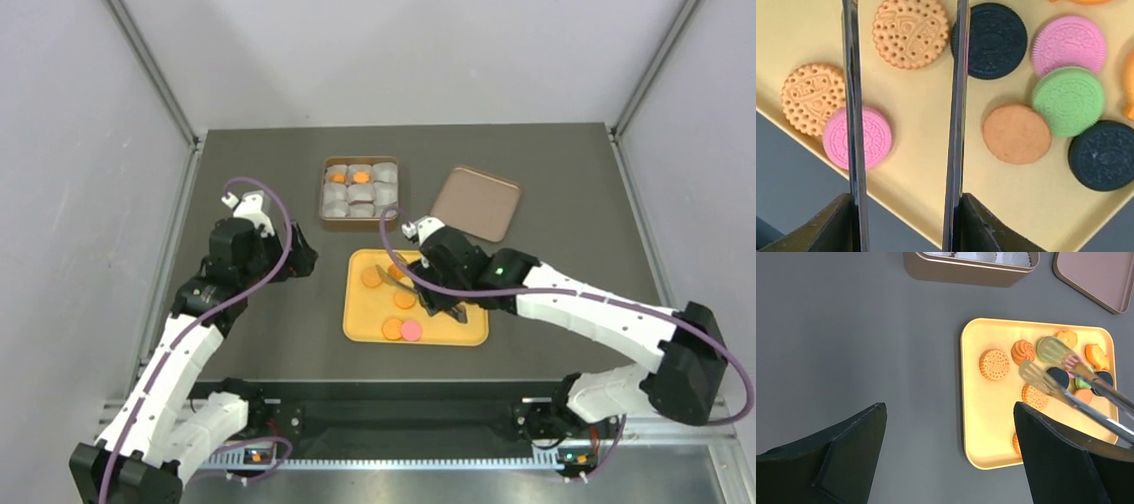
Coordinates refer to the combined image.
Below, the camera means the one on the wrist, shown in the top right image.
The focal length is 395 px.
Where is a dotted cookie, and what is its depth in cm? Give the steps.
Location: (911, 29)
Edge pixels: (872, 29), (949, 29)
Apparent size = 949 - 872 = 77 px
Actual size: about 4.7 cm
Depth = focal length * actual size / apparent size = 395 * 4.7 / 77 = 24.1 cm
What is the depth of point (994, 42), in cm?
23.6
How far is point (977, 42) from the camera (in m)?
0.24
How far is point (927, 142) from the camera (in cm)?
26.7
